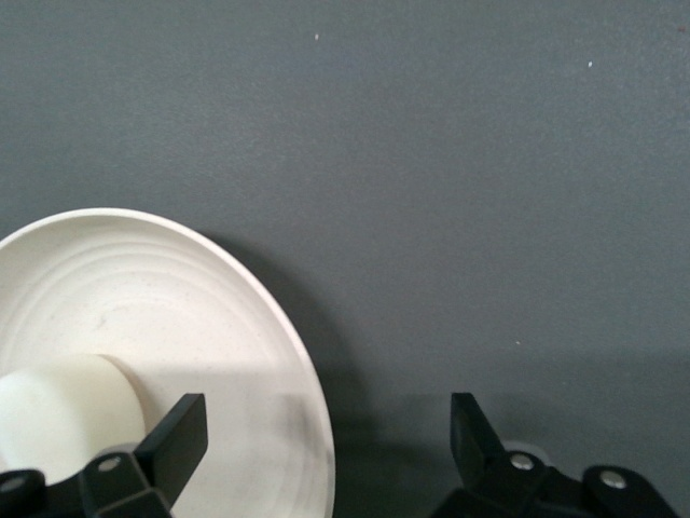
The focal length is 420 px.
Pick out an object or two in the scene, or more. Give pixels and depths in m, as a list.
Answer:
- bun (65, 417): 0.159 m
- plate (194, 303): 0.184 m

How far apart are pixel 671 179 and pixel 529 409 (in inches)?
4.06

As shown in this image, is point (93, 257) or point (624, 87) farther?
point (93, 257)

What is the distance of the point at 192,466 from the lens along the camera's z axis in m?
0.139

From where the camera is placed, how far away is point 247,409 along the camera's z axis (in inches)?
6.95

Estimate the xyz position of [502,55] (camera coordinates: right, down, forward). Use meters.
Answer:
(0.062, -0.082, 0.165)

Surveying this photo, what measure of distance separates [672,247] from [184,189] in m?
0.203

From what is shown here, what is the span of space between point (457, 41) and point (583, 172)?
0.072m

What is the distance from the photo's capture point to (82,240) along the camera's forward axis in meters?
0.184

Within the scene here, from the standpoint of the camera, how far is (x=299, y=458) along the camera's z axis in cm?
16.8

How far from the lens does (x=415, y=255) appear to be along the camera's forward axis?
17.4cm

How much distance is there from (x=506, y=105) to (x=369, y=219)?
0.071m

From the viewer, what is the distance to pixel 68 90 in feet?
0.664

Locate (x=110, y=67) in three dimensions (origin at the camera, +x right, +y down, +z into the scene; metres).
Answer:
(-0.114, -0.092, 0.198)

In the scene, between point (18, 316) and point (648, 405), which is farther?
point (18, 316)

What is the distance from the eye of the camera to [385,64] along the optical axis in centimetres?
17.4

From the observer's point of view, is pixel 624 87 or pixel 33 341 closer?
pixel 624 87

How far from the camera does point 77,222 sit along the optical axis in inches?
7.03
